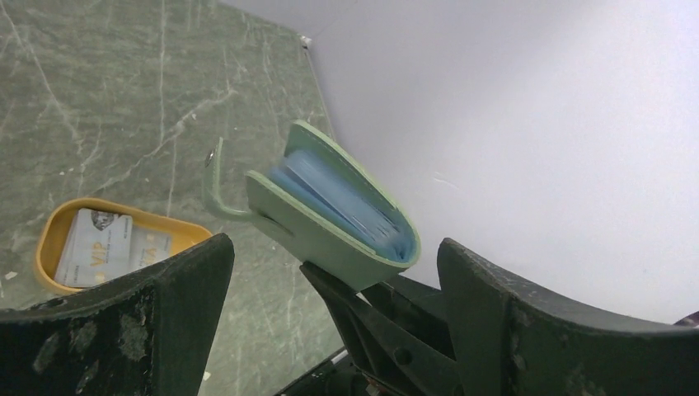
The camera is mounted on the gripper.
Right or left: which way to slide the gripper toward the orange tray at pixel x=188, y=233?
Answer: My answer: left.
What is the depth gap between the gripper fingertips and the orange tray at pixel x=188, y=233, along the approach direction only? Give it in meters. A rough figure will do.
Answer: The orange tray at pixel x=188, y=233: 0.19 m.
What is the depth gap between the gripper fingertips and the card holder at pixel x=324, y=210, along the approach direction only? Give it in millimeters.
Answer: The card holder at pixel x=324, y=210: 7 mm.
